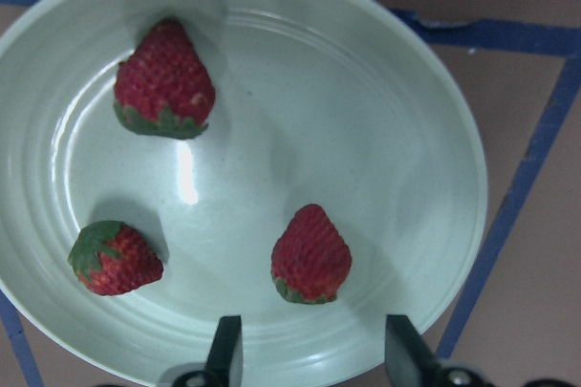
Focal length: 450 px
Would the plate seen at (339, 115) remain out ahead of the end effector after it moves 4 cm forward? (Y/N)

N

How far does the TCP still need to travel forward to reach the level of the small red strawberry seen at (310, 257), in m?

~0.024 m

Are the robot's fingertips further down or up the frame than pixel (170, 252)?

down

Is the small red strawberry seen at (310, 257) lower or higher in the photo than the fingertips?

higher

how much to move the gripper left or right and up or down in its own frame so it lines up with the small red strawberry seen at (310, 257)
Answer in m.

0.001 m left; 0.022 m up

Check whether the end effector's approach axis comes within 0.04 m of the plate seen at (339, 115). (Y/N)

N

